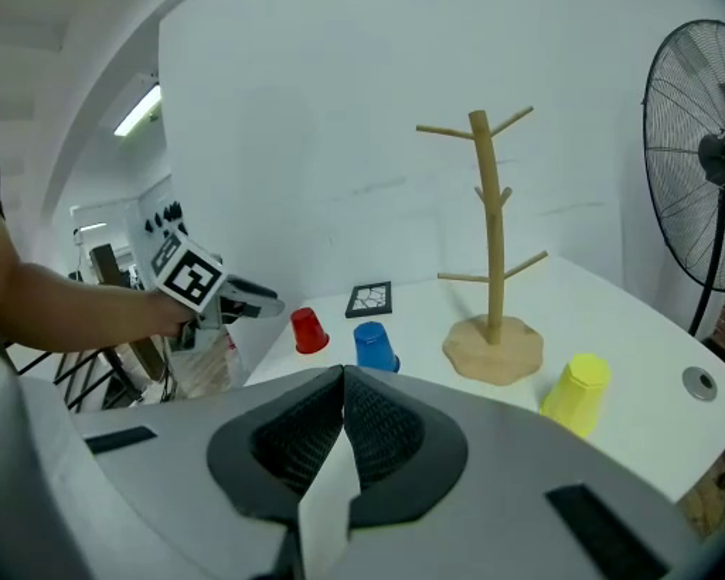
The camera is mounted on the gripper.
Need depth of pixel (309,74) from the camera. 39.8 centimeters
Range to pixel (248,88)? 41.7 centimeters
Please compute the straight-line distance between pixel (248,88) and pixel (426,188). 60.6 centimeters
Depth order question: does pixel (435,371) come after pixel (276,362) going away from the camera? No
Give me the direct distance from pixel (428,293) to pixel (276,362). 39.1 centimeters
